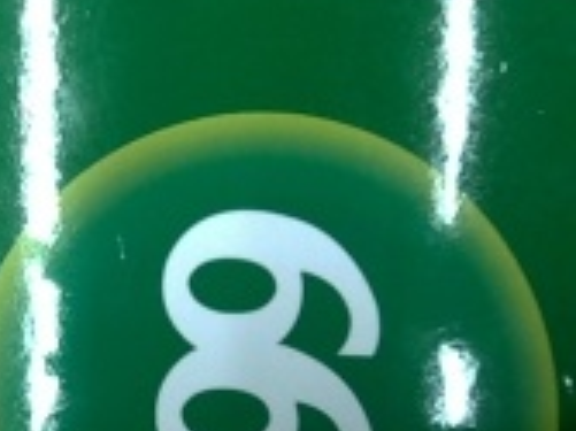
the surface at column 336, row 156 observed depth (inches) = 2.9
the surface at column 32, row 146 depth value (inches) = 2.7
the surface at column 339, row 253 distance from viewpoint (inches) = 2.9
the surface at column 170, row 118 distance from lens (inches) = 2.8
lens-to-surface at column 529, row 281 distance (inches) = 3.0
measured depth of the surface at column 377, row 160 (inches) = 2.9
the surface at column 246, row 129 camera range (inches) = 2.9
